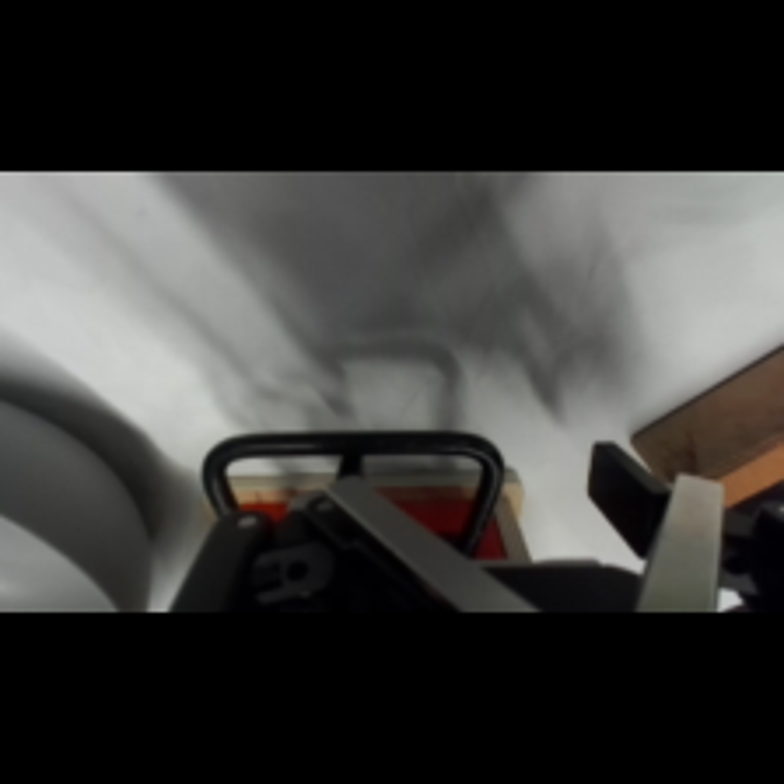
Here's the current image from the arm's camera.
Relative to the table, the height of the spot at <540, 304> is 0.0 centimetres.
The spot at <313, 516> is 7.8 centimetres above the table.
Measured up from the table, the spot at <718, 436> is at 1.7 centimetres.
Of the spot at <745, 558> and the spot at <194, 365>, the spot at <194, 365> is lower.
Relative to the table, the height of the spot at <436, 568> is 10.2 centimetres.
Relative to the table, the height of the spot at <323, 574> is 8.9 centimetres.
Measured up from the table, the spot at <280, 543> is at 8.3 centimetres.
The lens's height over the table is 15.4 centimetres.
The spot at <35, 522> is 5.8 centimetres above the table.
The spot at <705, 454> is 2.1 centimetres above the table.
